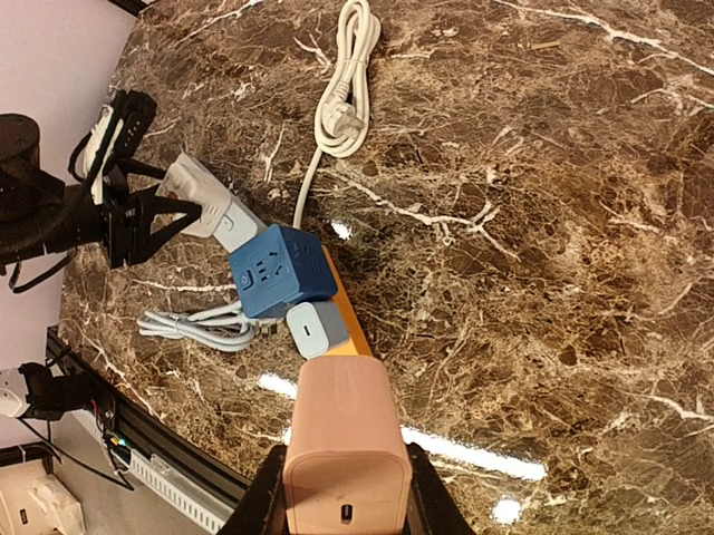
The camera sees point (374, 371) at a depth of 10.2 cm.
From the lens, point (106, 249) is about 29.3 cm away.
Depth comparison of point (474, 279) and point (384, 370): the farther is point (474, 279).
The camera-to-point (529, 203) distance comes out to 29.9 cm.
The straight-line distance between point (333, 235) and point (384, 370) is 27.5 cm.
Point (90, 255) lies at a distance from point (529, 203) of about 66.0 cm.
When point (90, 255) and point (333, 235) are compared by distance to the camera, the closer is point (333, 235).
